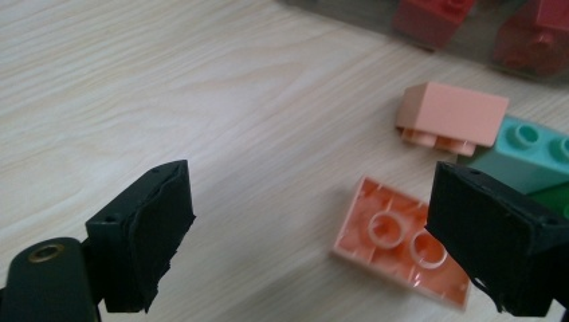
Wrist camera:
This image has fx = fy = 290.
Tell me how wide the salmon brick at (454, 113) is. Use millimeters.

25

Give me the range from the camera to the teal brick at (530, 153). Use millimeters.

112

What distance is the orange brick at (395, 244) from the camera at (millimeters)?

116

Please estimate how far the teal brick at (530, 153) lies from the orange brick at (395, 244). Use millimeters.

63

